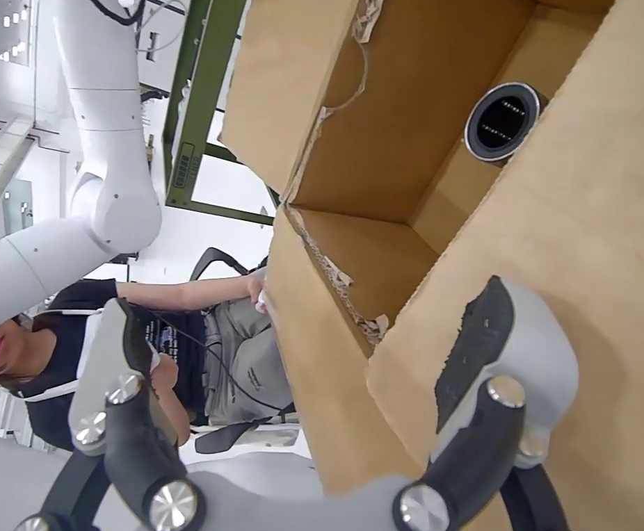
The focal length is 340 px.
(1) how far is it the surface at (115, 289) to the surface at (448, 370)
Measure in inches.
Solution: 34.4 inches
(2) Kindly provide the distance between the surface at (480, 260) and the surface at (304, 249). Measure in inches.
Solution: 6.0 inches
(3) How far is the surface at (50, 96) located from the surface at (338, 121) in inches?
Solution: 280.2 inches
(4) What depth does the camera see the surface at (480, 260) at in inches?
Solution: 5.1 inches
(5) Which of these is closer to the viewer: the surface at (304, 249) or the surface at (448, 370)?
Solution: The surface at (448, 370)
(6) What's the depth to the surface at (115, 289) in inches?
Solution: 30.5 inches
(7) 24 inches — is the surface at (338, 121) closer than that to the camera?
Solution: Yes
